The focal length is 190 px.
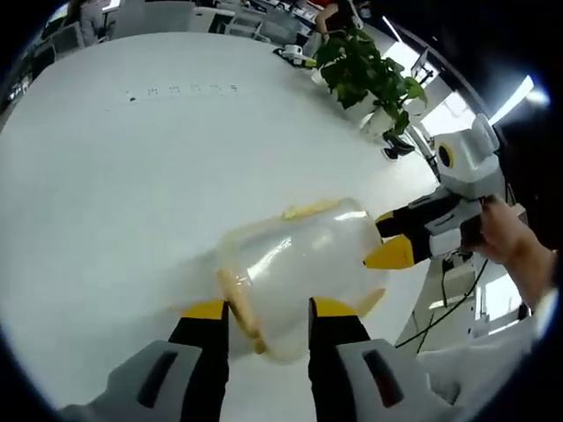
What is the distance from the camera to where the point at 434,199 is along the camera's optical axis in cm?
16.9

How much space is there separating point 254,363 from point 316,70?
822mm

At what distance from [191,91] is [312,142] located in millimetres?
251

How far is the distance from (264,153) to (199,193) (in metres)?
0.119

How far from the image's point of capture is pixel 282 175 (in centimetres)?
26.6

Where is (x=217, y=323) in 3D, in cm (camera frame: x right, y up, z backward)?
(-3.1, -5.5, -7.7)

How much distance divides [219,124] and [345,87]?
41.4cm

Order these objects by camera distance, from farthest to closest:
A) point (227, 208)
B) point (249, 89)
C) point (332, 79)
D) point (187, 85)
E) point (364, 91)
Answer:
point (332, 79), point (364, 91), point (249, 89), point (187, 85), point (227, 208)

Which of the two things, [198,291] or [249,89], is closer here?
[198,291]

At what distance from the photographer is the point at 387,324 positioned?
0.239 m

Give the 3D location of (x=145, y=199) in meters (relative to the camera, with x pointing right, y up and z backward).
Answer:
(-0.144, 0.013, -0.162)

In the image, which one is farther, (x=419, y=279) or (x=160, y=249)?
(x=419, y=279)

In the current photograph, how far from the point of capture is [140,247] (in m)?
0.141

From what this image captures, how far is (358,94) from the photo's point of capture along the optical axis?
0.446 m

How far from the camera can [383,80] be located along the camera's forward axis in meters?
0.364

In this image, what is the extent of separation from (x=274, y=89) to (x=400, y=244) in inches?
16.52

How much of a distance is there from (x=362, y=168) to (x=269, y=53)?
59.0 cm

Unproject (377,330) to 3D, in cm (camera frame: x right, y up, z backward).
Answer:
(15.3, -18.8, -22.5)

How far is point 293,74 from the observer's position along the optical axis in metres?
0.502

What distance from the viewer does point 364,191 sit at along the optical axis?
0.356 m

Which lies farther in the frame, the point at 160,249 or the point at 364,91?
the point at 364,91

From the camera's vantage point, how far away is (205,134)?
9.22 inches

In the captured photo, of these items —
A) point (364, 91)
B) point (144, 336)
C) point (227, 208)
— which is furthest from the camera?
point (364, 91)
